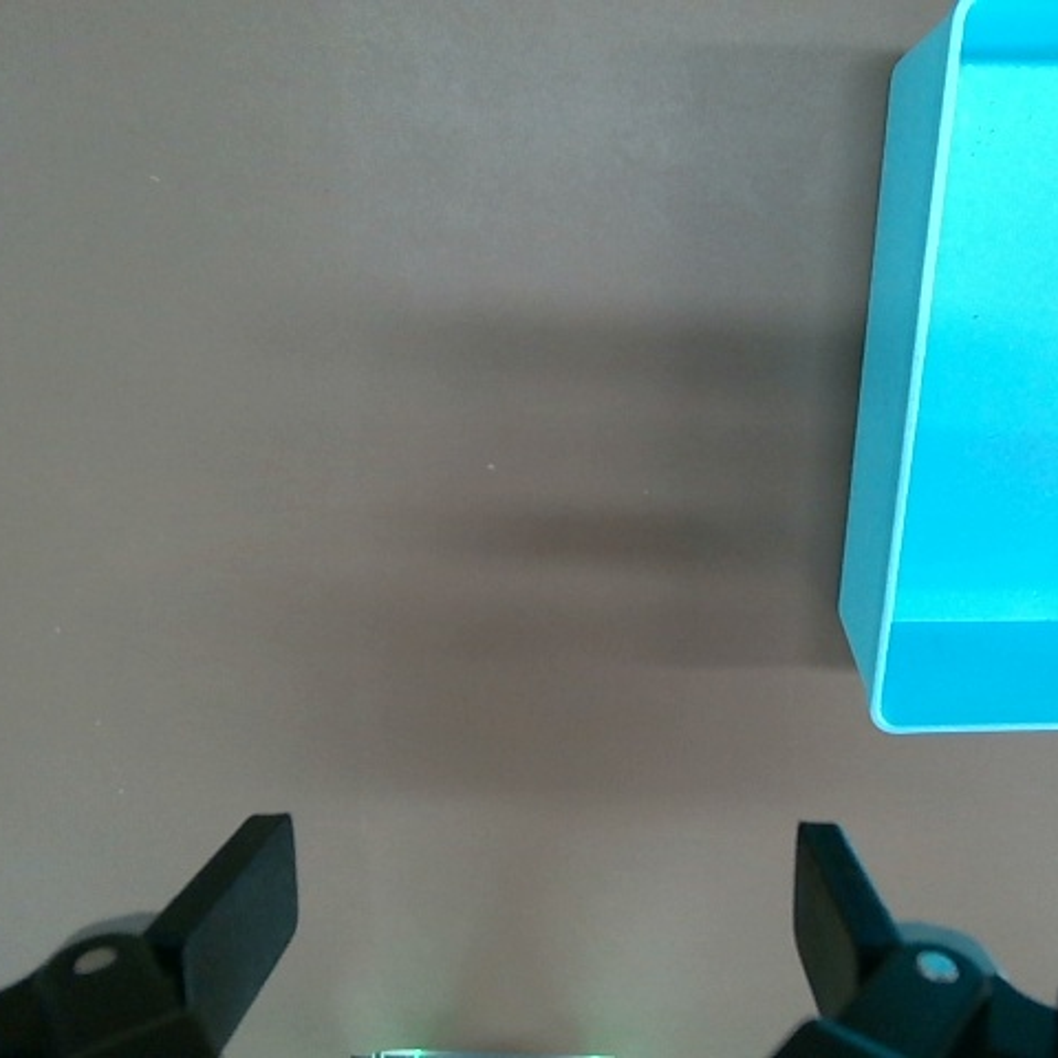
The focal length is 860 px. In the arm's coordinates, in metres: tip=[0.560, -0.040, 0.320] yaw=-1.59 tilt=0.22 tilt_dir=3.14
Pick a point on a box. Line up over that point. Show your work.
Box: at (880, 441)
Spot straight below the gripper: (580, 449)
Error right in the picture ≈ 0.145 m
Error up in the picture ≈ 0.017 m
Picture right, in the arm's axes = (cos(yaw), sin(yaw)) = (cos(-1.59), sin(-1.59)) = (-0.019, -1.000)
Picture up, in the arm's axes = (-sin(yaw), cos(yaw)) = (1.000, -0.019)
Move = error right × picture right + error up × picture up = 0.145 × (-0.019, -1.000) + 0.017 × (1.000, -0.019) = (0.014, -0.145) m
Target = tip + move = (0.560, -0.040) + (0.014, -0.145) = (0.574, -0.185) m
Length of the move = √(0.014² + (-0.145)²) = 0.146 m
Lined up before the move (within 0.02 m)? 0.146 ≥ 0.02, so no
